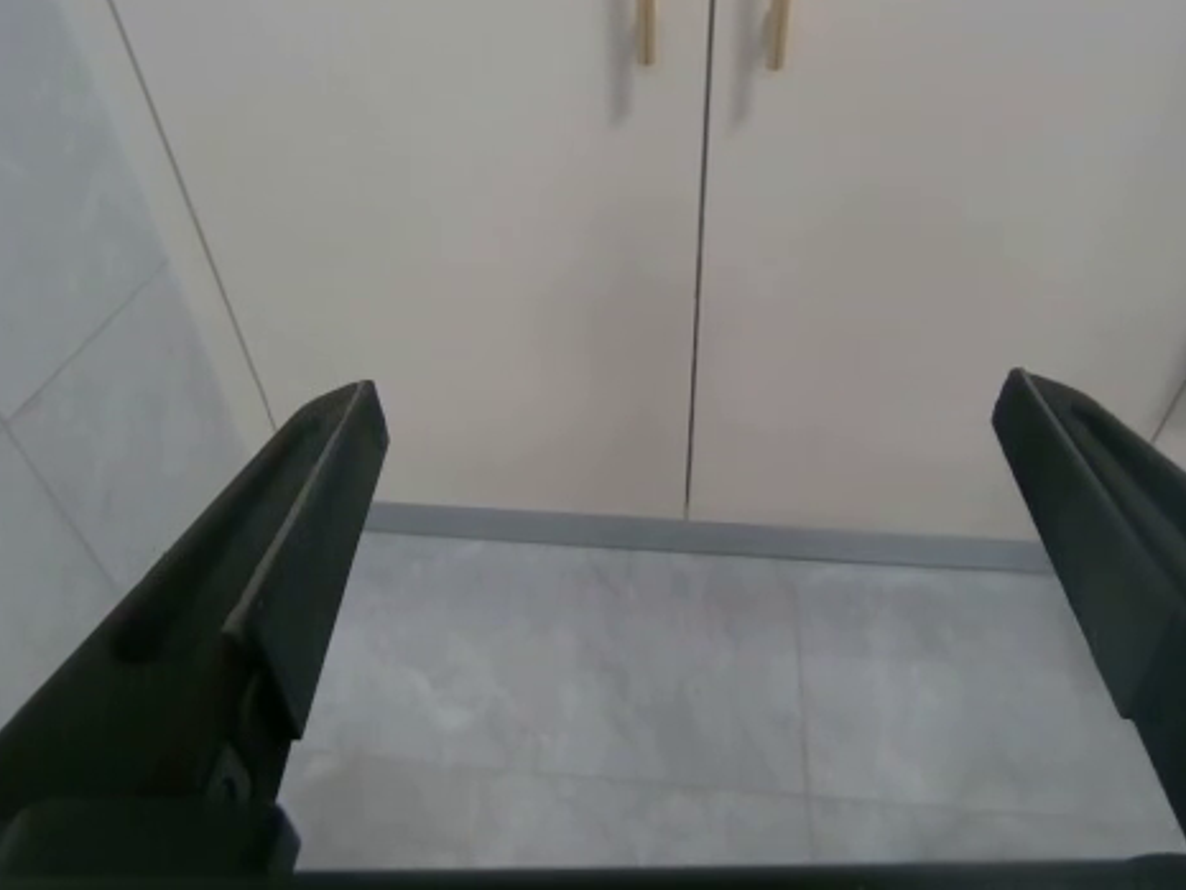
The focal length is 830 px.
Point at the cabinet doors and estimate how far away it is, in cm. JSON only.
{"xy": [457, 202], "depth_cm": 64.0}
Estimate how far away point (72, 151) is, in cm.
57.4
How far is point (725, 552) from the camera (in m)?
0.967
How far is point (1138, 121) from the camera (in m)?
0.564
